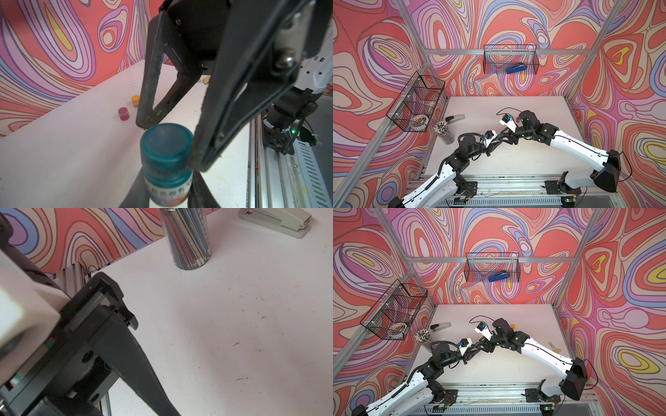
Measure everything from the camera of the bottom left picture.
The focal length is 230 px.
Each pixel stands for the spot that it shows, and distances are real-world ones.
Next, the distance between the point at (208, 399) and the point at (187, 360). About 7.1cm.
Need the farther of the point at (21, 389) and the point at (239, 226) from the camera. The point at (239, 226).
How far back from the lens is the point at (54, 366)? About 12.1cm.
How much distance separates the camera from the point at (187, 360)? About 39.3cm.
